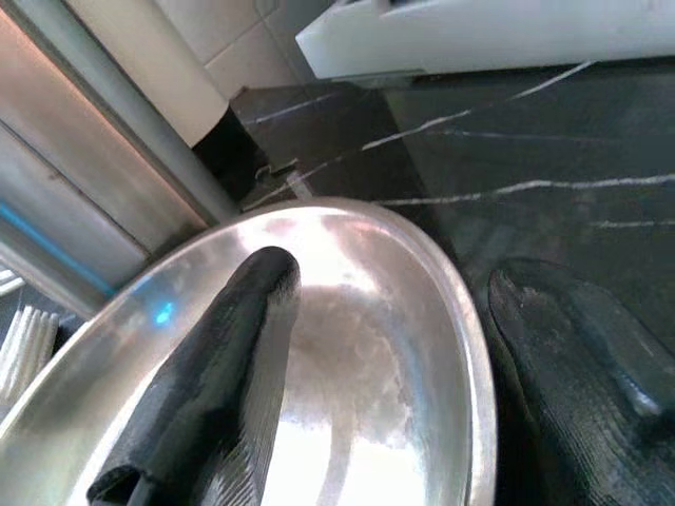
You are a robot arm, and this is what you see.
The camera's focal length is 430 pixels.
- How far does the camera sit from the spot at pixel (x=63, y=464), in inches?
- I'd say 6.9 inches.
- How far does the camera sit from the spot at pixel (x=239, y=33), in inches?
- I'd say 19.4 inches.
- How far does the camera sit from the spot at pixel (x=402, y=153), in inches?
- I'd say 9.3 inches.
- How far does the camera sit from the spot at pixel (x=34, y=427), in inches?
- I'd say 7.1 inches.
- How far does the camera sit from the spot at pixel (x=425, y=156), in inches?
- I'd say 8.8 inches.
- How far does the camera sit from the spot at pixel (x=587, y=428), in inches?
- I'd say 2.5 inches.
